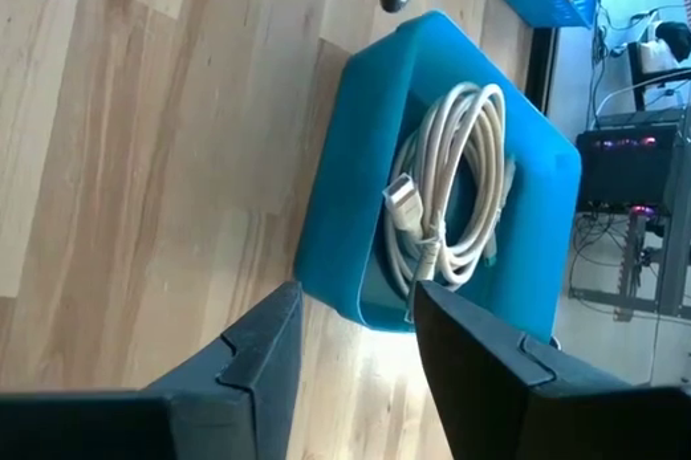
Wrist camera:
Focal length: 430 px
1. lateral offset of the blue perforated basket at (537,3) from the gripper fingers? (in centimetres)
Roughly 19.2 cm right for the blue perforated basket at (537,3).
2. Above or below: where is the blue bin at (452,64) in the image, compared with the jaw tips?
The blue bin at (452,64) appears above the jaw tips in the image.
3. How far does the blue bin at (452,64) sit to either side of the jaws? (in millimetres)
76 mm right or so.
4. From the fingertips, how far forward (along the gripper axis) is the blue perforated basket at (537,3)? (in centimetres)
That'd be 35.4 cm.
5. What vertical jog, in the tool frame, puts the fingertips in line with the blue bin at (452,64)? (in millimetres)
The up/down move of the end effector in its own frame that lines it up with the blue bin at (452,64) is 55 mm up.
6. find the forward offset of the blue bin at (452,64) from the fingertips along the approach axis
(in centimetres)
Close to 21.1 cm.
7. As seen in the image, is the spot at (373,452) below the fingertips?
Yes.
